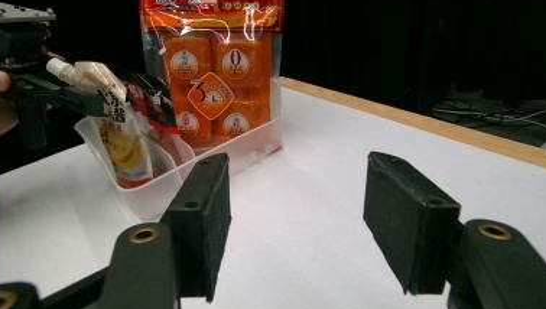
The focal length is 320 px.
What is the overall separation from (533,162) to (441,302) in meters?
0.242

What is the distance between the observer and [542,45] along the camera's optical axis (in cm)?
160.9

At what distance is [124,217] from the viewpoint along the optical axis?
1.181 ft

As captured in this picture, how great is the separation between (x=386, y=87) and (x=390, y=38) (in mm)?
251

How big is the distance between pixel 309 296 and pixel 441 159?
0.238 m

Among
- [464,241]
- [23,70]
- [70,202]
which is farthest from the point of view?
[70,202]

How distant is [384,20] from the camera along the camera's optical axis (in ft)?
4.847

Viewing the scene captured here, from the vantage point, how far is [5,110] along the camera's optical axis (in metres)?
0.365

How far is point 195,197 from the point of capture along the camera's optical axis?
7.5 centimetres

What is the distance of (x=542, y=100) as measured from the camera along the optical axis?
1730mm

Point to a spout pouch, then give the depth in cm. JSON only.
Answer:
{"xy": [120, 145], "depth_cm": 35.7}

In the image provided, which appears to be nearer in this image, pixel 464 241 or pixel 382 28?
pixel 464 241

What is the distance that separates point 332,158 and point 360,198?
0.084 metres

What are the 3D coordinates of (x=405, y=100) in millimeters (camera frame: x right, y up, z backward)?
(699, 287, -1660)

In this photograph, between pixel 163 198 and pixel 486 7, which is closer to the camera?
pixel 163 198

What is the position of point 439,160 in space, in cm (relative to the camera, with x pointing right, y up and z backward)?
(19.8, -0.8, -37.2)

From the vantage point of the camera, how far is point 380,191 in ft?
0.300

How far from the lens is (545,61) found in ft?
5.359
